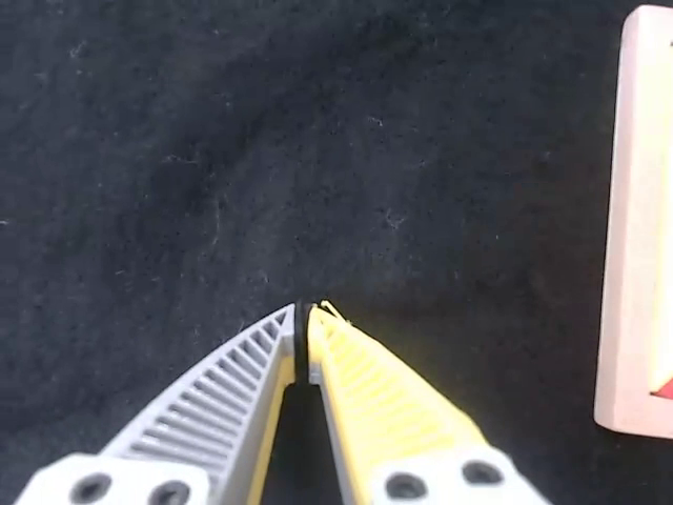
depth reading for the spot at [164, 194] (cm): 13.6
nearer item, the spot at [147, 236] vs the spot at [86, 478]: spot at [86, 478]
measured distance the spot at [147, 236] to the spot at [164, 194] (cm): 1.3
